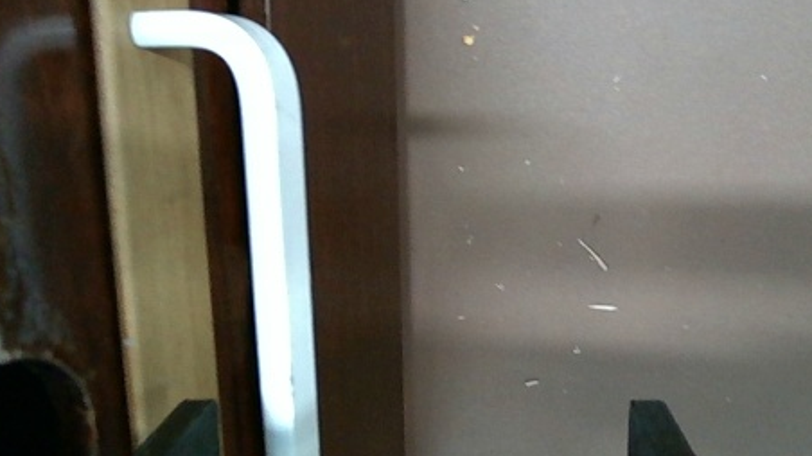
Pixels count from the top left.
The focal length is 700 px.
Were the brass backplate at (148, 239) swapped with the white handle at (275, 295), would the brass backplate at (148, 239) move toward the left side of the frame?
[A] yes
[B] no
B
If the aim is to nudge the white handle at (275, 295) so it ends up further from the brass backplate at (148, 239), should the gripper contact the white handle at (275, 295) on its right or left side from the camera's perspective?
[A] right
[B] left
B
